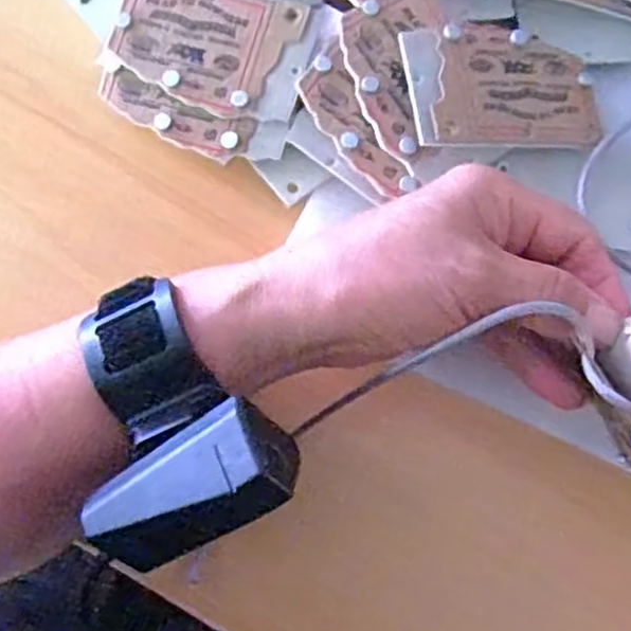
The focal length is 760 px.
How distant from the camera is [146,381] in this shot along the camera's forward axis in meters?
0.251

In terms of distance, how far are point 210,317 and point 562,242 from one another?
0.125m

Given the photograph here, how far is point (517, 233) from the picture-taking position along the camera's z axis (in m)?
0.262

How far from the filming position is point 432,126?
0.296 m

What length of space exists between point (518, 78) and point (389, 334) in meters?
0.134

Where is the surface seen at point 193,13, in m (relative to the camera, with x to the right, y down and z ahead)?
(-0.052, -0.129, 0.325)

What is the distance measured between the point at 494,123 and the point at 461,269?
0.090 meters

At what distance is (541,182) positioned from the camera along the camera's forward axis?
0.315 m

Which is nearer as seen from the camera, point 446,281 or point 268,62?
point 446,281

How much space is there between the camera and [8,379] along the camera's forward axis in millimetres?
257

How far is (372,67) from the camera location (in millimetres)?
316

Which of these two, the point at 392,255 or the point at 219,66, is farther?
the point at 219,66

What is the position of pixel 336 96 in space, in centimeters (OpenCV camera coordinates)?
(0.9, -9.1, 31.8)

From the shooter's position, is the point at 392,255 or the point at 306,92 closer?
the point at 392,255

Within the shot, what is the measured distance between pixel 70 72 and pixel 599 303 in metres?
0.249

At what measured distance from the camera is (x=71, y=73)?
1.129 feet

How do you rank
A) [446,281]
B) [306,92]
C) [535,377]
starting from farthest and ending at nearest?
1. [306,92]
2. [535,377]
3. [446,281]

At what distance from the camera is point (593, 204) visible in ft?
1.034

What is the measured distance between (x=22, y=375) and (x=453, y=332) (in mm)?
146

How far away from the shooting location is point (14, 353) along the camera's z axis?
0.868 feet

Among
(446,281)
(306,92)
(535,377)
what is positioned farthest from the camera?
(306,92)

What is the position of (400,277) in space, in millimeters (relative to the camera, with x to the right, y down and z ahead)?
(27, -12, 243)
